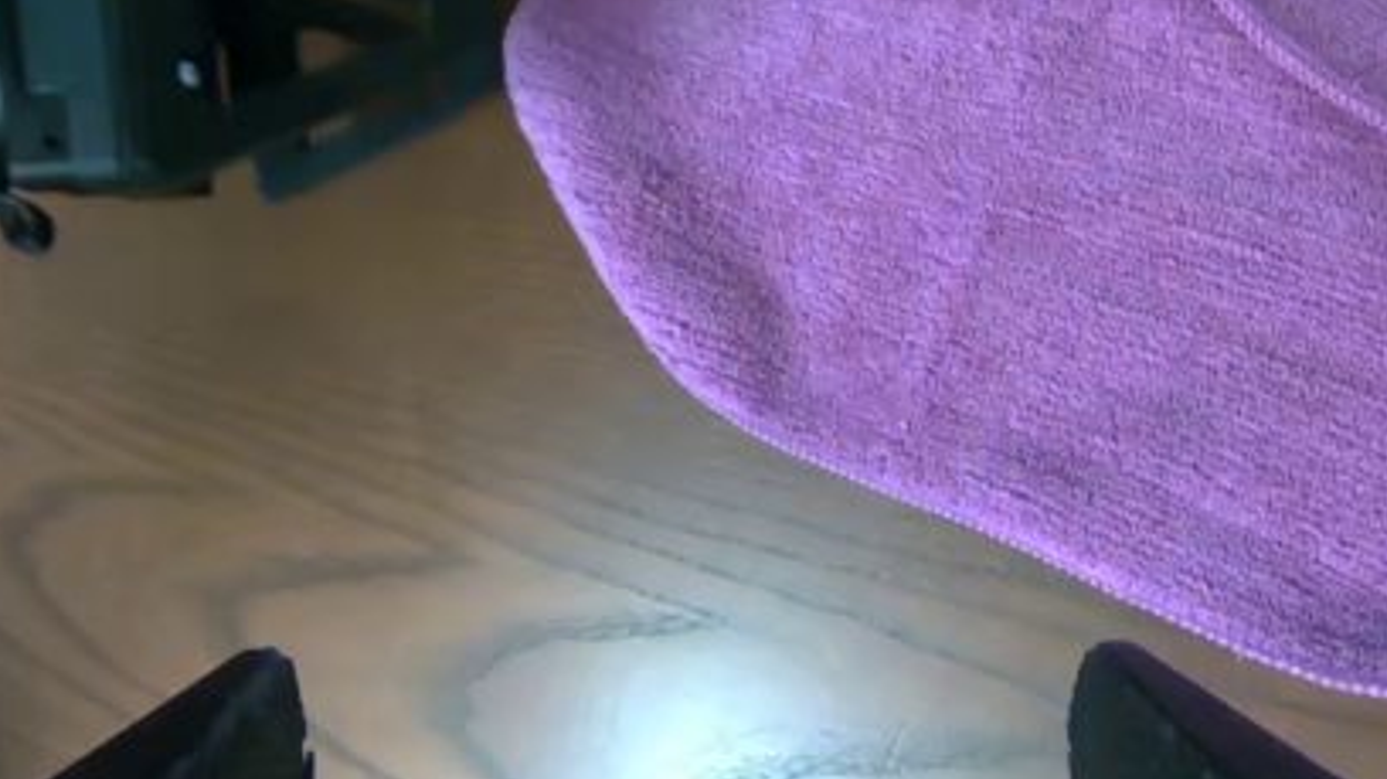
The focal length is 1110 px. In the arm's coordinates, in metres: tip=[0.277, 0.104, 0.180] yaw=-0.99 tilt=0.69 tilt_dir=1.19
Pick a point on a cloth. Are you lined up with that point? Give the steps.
Cloth: pixel (1194, 161)
Going straight down, the gripper lands at: (1009, 559)
Error right in the image ~ 0.046 m
Error up in the image ~ 0.093 m
Image right, in the arm's axes = (cos(yaw), sin(yaw)) = (cos(-0.99), sin(-0.99)) = (0.549, -0.836)
Image up, in the arm's axes = (-sin(yaw), cos(yaw)) = (0.836, 0.549)
Move = error right * image right + error up * image up = 0.046 * (0.549, -0.836) + 0.093 * (0.836, 0.549) = (0.103, 0.013) m
Goal = tip + move = (0.277, 0.104) + (0.103, 0.013) = (0.380, 0.117) m
Length of the move = sqrt(0.103**2 + 0.013**2) = 0.104 m
Lined up (within 0.02 m)? 0.104 >= 0.02, so no
